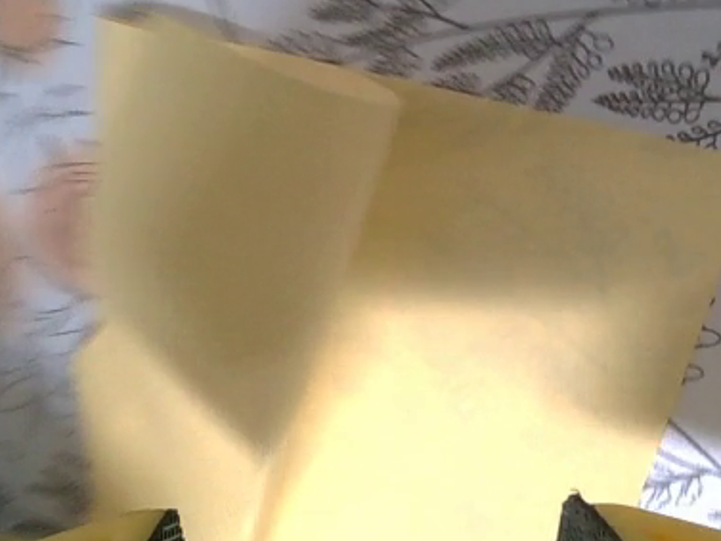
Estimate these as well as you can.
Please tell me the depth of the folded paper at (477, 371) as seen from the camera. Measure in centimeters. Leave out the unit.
11.3
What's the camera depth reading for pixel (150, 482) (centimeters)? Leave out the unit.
14.6
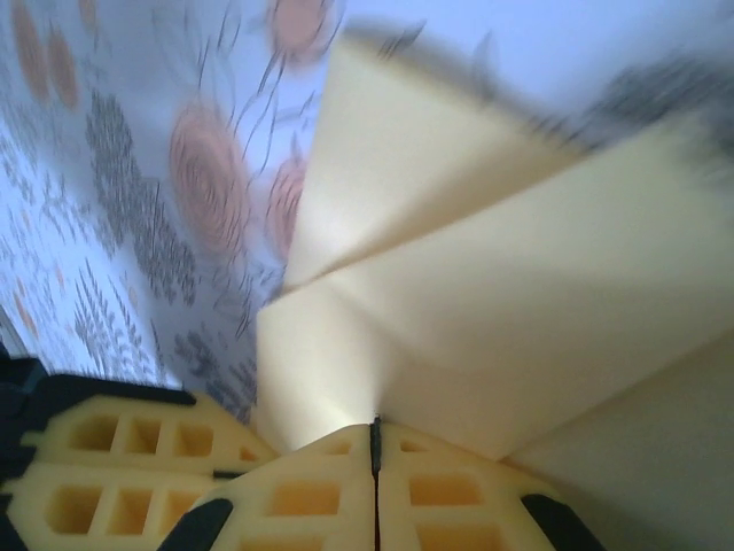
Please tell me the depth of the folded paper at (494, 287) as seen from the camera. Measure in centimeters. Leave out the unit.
6.6
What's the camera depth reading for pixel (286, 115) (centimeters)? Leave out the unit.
8.9
